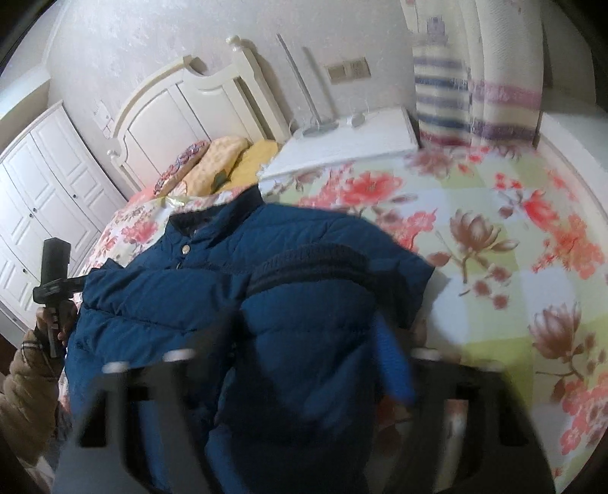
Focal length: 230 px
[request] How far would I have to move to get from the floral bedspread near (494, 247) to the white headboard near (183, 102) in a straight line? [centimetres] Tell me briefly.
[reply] I'd say 138.8 cm.
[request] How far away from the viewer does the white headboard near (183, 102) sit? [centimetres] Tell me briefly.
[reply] Estimated at 95.9 cm.
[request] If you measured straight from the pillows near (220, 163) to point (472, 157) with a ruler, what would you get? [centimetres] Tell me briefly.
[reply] ~94.5 cm
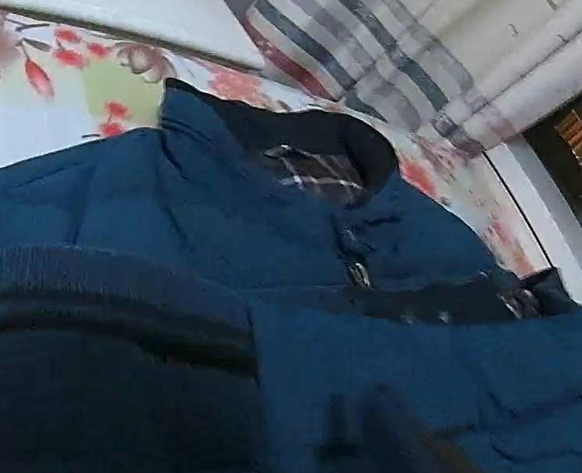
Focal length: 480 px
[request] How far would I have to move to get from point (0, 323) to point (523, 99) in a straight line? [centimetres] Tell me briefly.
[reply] I'd say 70.2 cm.
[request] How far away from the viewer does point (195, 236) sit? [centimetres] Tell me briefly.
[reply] Estimated at 20.6 cm.
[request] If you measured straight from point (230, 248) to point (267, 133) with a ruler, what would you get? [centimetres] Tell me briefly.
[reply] ~10.8 cm
